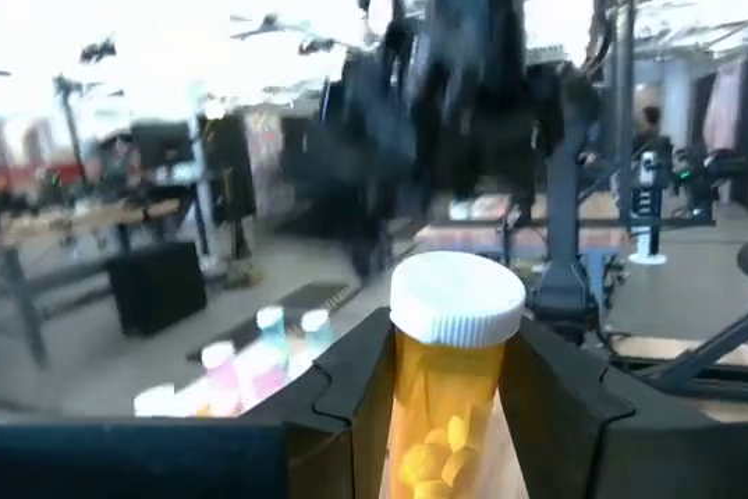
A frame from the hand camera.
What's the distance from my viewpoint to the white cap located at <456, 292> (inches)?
Estimated at 3.5 inches.
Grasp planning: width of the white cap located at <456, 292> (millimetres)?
My estimate is 26 millimetres.
